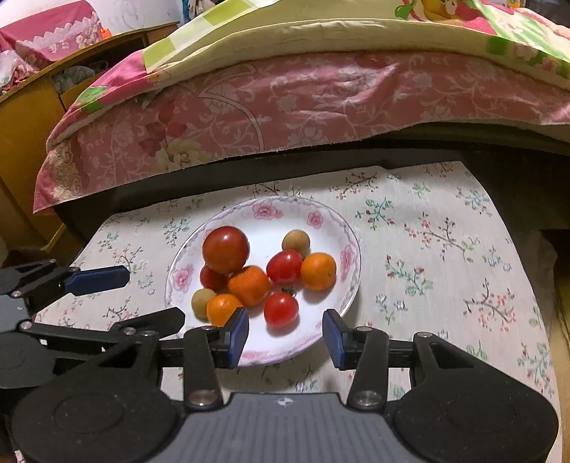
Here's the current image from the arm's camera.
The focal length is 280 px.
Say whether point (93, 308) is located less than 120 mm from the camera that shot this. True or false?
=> false
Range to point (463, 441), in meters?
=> 0.033 m
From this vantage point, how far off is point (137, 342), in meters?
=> 0.076 m
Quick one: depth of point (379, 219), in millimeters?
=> 280 mm
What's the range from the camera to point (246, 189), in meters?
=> 0.358 m
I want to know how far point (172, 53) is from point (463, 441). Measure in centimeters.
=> 39.6 cm
